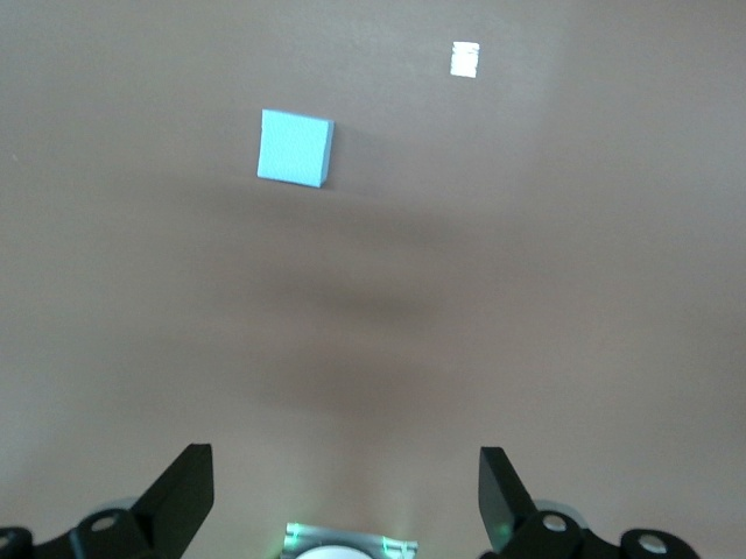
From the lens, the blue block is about 0.415 m away.
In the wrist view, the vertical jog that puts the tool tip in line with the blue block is 0.165 m up.
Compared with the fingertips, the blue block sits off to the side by 0.065 m left.
